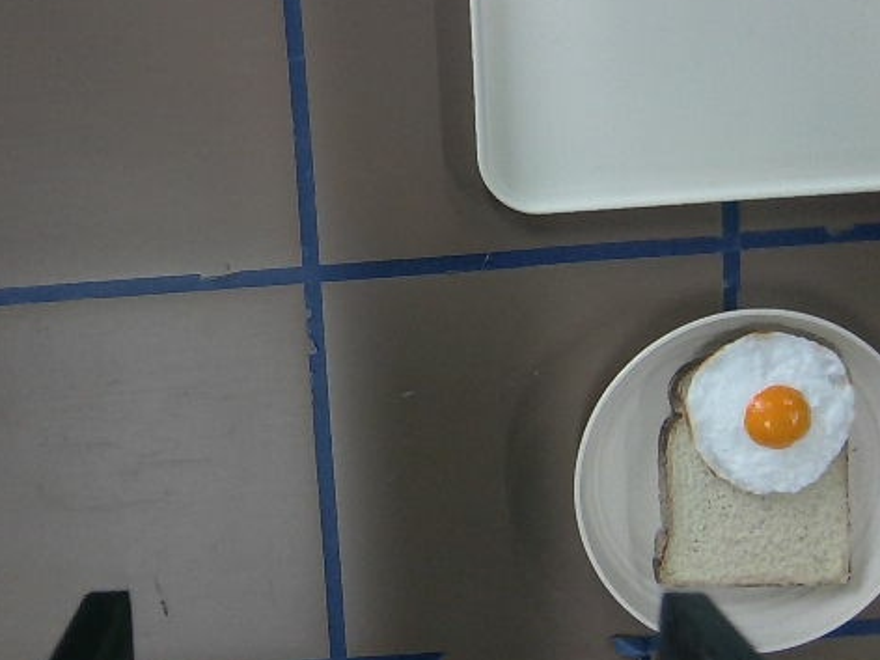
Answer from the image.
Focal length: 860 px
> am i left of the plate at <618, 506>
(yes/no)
yes
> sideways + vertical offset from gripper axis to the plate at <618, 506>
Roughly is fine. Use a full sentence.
The gripper should go 161 mm to the right and 98 mm down.
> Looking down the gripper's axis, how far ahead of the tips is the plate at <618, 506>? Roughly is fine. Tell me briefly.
The plate at <618, 506>: 339 mm.
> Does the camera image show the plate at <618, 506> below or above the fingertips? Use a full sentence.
In the camera image, the plate at <618, 506> is above the fingertips.
